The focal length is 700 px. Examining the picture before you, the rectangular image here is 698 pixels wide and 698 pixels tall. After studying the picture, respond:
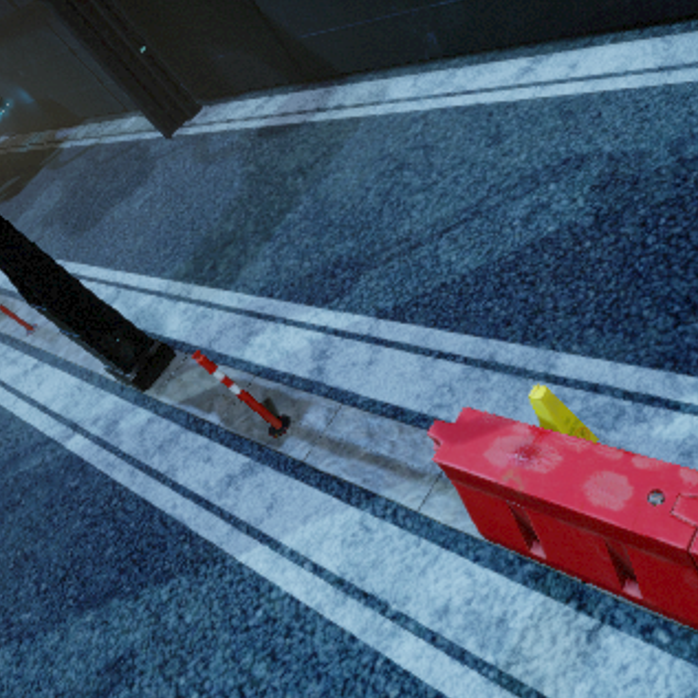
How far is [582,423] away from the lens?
3920 millimetres

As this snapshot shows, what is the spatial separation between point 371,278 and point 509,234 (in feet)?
4.52

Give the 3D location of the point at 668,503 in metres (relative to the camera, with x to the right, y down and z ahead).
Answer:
(1.30, 0.63, 2.68)

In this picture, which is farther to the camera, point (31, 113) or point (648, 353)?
point (31, 113)

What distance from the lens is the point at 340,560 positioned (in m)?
4.60

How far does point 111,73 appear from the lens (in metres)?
11.9

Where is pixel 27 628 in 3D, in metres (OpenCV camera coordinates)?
(-2.62, 2.34, 6.13)

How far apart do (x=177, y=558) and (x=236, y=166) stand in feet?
20.1

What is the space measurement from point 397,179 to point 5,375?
19.6 ft

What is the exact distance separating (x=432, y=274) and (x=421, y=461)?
6.29 feet

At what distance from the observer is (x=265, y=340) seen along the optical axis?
22.5 ft

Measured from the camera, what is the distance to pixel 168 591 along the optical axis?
5397mm

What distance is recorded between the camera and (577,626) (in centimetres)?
341

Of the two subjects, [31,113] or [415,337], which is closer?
[415,337]

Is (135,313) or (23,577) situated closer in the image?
(23,577)

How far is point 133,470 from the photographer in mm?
6741

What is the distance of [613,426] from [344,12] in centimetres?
685

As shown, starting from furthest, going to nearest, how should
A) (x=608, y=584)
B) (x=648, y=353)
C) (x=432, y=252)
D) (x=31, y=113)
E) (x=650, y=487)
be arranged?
(x=31, y=113), (x=432, y=252), (x=648, y=353), (x=608, y=584), (x=650, y=487)

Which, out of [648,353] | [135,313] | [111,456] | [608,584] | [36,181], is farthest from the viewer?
[36,181]

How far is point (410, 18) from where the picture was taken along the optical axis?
8.32 meters

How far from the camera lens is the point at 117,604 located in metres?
5.64

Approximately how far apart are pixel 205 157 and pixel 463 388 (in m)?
7.41

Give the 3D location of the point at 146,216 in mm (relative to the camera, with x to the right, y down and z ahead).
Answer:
(-2825, -1856, 10836)
